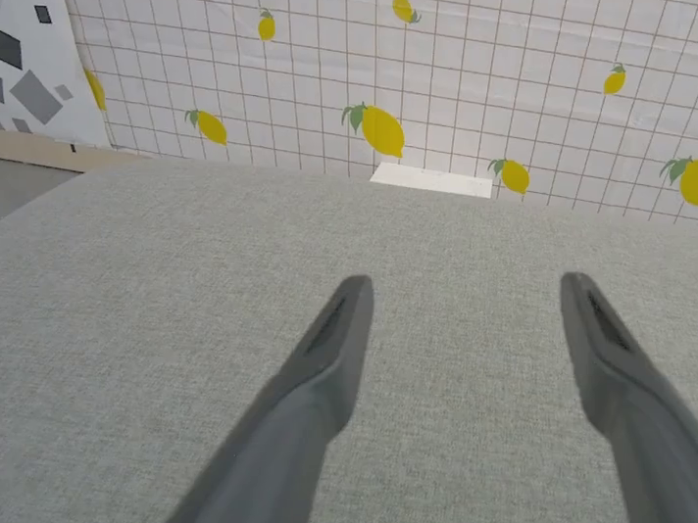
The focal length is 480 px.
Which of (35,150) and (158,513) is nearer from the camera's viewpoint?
(158,513)

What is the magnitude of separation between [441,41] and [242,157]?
475 mm

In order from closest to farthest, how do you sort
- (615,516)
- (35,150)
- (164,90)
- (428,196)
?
(615,516)
(428,196)
(164,90)
(35,150)

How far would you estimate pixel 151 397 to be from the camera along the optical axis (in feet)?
0.752

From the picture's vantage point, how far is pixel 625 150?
2.531 ft

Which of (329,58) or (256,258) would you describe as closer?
(256,258)

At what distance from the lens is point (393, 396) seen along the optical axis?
0.218 metres

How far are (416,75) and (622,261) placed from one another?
619 mm

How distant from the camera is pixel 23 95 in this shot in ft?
3.671

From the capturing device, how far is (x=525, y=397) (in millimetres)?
212

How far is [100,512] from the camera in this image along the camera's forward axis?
188 millimetres

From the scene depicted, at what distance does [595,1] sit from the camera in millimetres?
666

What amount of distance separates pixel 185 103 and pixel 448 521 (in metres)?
0.992

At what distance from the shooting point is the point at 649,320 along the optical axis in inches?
9.79

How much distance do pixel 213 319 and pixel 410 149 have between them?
70.9 cm

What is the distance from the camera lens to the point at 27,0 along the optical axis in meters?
0.975

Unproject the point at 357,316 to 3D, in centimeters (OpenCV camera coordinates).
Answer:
(0.2, 1.1, 10.0)

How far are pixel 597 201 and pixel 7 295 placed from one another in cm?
85.6

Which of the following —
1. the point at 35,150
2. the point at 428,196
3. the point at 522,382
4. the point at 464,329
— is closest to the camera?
the point at 522,382

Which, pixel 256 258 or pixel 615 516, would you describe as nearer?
pixel 615 516

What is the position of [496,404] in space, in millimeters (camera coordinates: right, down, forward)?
(67, 66, 210)

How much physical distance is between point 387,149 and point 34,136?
806mm

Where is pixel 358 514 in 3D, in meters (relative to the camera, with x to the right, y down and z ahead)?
(0.003, 0.094, 0.179)
